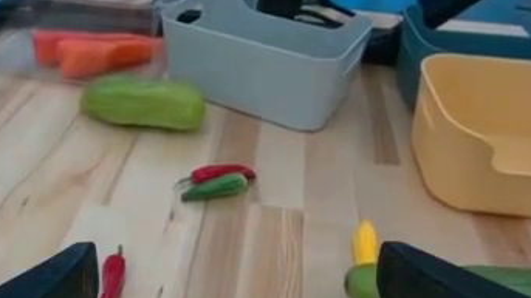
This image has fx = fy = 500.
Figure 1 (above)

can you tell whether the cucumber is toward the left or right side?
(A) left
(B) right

A

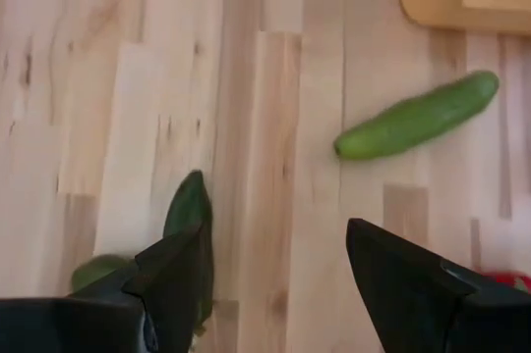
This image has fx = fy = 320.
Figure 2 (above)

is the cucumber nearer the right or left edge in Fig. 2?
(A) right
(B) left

A

